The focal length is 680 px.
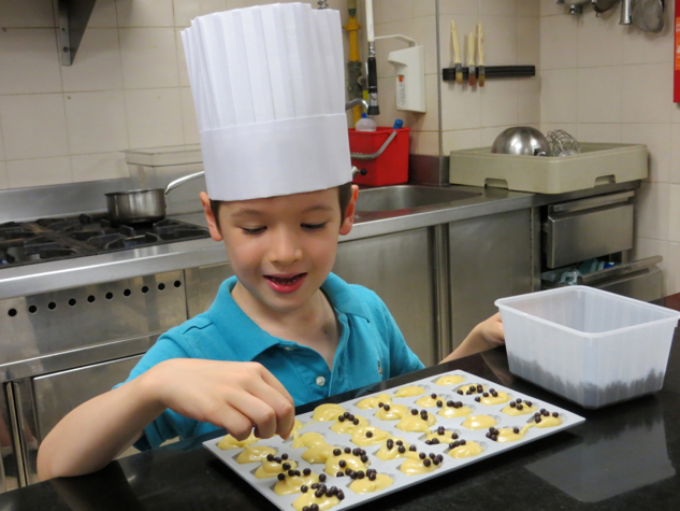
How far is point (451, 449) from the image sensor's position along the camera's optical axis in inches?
28.2

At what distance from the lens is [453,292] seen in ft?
7.23

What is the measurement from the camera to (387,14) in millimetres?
2744

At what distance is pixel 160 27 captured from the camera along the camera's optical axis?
236cm

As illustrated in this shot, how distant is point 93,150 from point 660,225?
206 centimetres

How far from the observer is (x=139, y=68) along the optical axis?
7.70 feet

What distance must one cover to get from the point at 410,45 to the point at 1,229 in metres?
1.61

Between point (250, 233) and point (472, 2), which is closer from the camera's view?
point (250, 233)

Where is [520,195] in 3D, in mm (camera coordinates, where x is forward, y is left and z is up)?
(2292, -609, 203)

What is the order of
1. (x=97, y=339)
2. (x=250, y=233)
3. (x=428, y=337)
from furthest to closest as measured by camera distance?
1. (x=428, y=337)
2. (x=97, y=339)
3. (x=250, y=233)

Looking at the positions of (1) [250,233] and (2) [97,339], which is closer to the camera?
(1) [250,233]

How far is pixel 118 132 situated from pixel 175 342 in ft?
5.16

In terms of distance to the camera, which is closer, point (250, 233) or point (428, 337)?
point (250, 233)

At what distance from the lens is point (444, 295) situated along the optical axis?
220 cm

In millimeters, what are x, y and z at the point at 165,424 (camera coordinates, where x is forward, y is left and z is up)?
(911, 233, -226)

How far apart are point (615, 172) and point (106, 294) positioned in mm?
1760

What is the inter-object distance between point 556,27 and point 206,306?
1903mm

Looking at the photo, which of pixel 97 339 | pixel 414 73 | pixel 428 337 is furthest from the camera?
pixel 414 73

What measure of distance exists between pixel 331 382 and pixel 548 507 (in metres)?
0.45

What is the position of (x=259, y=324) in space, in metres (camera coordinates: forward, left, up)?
(1.04, 0.12, -0.11)

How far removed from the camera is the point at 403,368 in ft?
4.04

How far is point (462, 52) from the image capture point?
2.61 metres

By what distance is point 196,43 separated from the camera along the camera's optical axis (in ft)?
3.01
